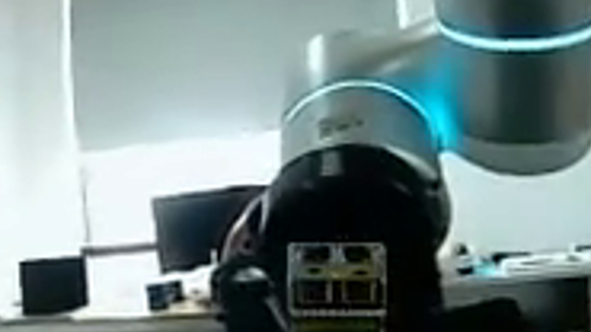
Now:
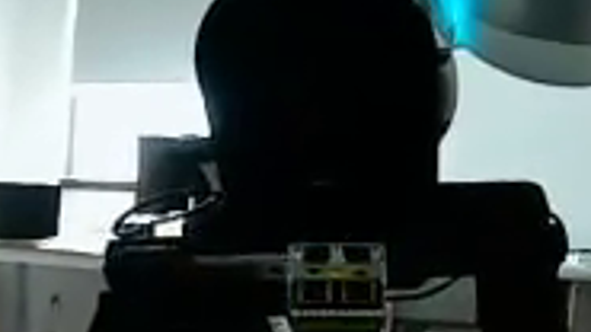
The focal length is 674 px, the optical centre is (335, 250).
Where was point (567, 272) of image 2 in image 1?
[583, 269]
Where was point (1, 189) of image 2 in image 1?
[27, 268]
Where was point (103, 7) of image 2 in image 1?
[98, 77]
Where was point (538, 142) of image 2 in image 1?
hidden
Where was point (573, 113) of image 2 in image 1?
hidden
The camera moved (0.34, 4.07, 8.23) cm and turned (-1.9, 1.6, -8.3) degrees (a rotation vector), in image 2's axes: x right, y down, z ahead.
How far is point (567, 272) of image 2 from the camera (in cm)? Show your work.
Same point in image 1: (583, 269)
Lens distortion: too large to triangulate
Depth ≈ 240.5 cm
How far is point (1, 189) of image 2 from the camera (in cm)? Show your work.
Same point in image 1: (27, 268)
Lens distortion: too large to triangulate
Depth ≈ 244.1 cm
